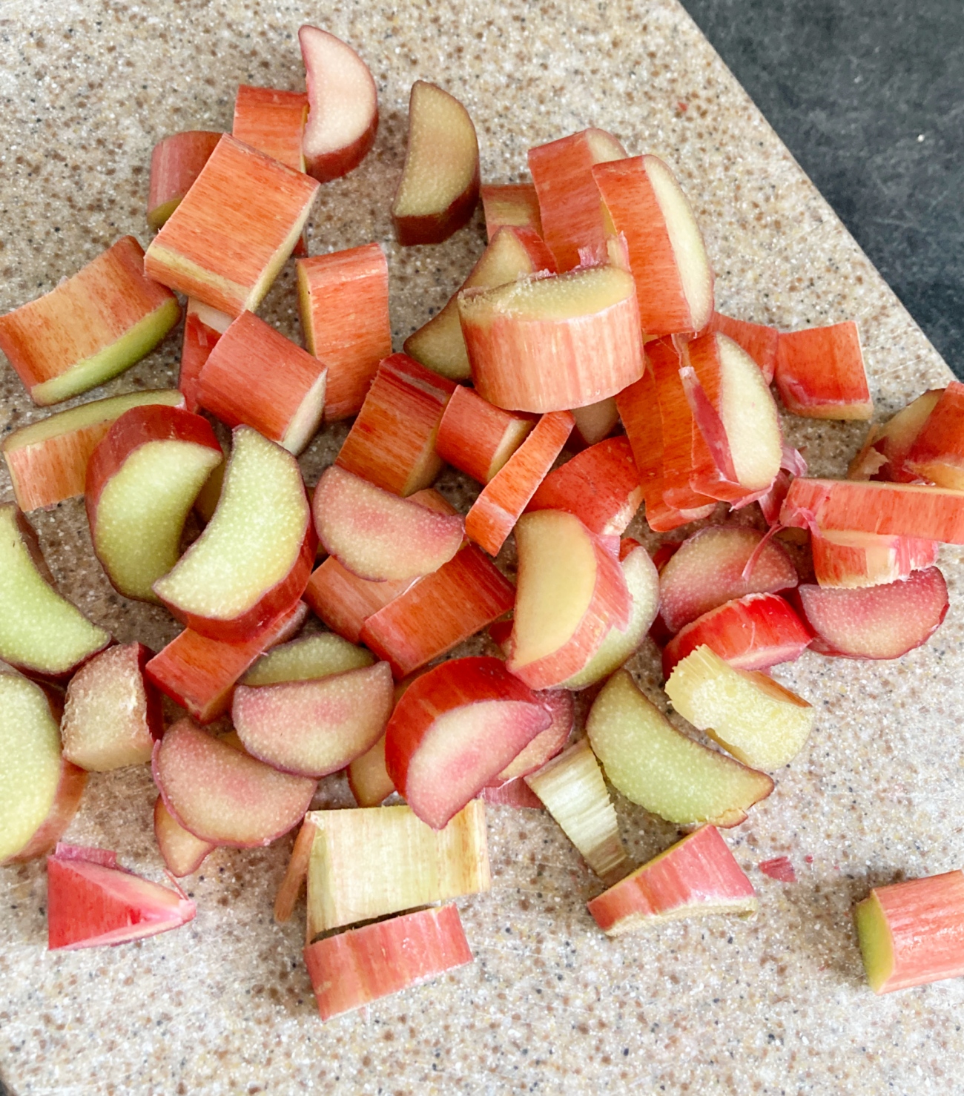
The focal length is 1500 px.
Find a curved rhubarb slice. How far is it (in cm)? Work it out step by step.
Pixel: (245, 547)
Edges: (210, 637), (285, 451)
Apparent span = √((285 − 210)² + (637 − 451)²) = 201 px
True span ≈ 2.8 cm
Distance from the camera = focal length × true span / apparent span = 1500 × 2.8 / 201 = 20.9 cm
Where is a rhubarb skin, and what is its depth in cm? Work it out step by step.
Pixel: (231, 228)
Edges: (183, 291), (282, 164)
Apparent span = √((282 − 183)² + (291 − 164)²) = 161 px
True span ≈ 2.3 cm
Distance from the camera = focal length × true span / apparent span = 1500 × 2.3 / 161 = 21.4 cm
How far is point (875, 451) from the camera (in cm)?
24.3
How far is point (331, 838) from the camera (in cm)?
22.1
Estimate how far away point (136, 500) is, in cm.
21.7
